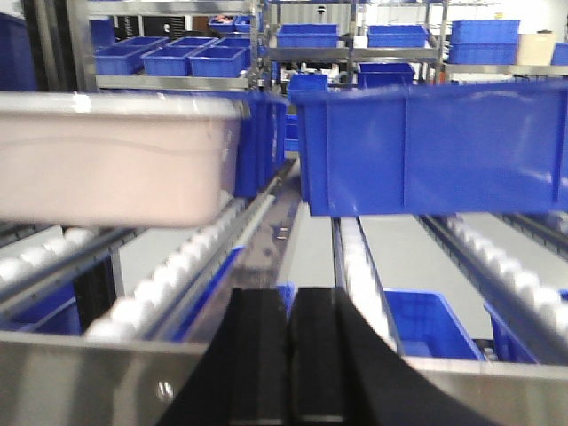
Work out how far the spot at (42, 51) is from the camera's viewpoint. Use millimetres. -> 888
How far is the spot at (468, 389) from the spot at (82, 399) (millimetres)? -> 190
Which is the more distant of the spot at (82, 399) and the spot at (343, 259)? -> spot at (343, 259)
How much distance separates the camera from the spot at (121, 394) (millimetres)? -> 223
